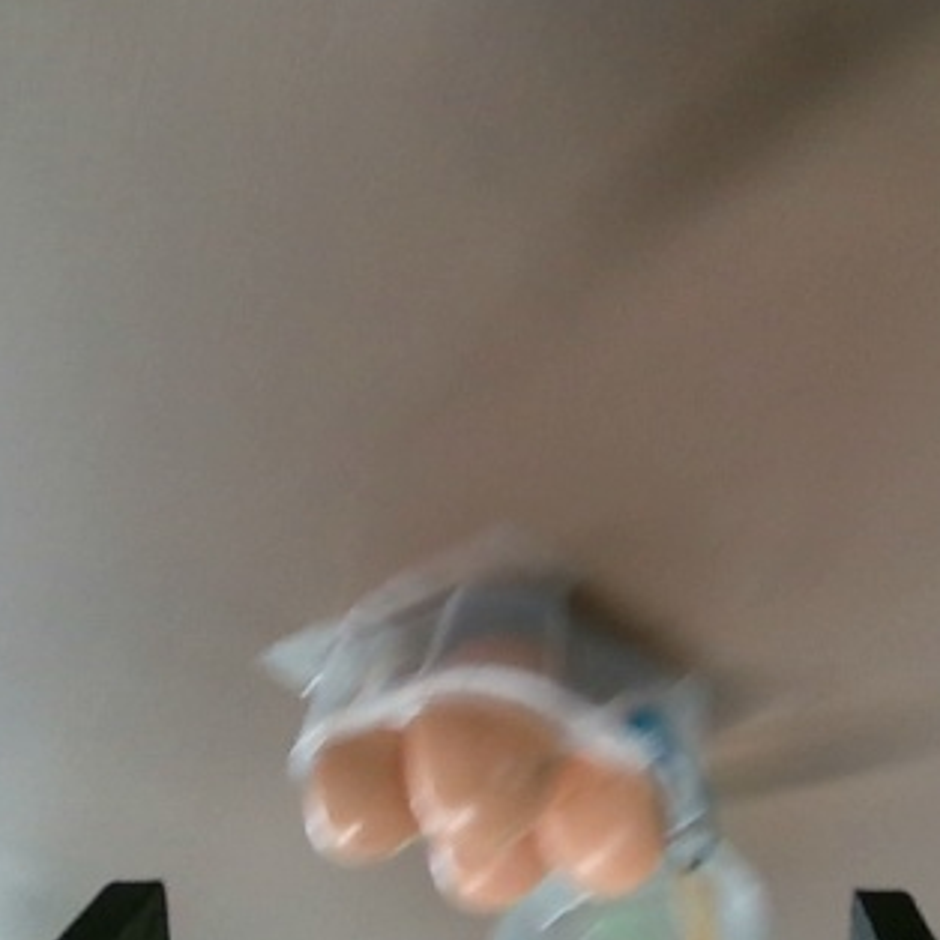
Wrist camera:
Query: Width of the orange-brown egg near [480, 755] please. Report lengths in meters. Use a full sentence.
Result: Measured across, the orange-brown egg near [480, 755] comes to 0.041 meters.
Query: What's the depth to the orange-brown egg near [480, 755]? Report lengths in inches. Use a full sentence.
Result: The orange-brown egg near [480, 755] is at a depth of 12.3 inches.
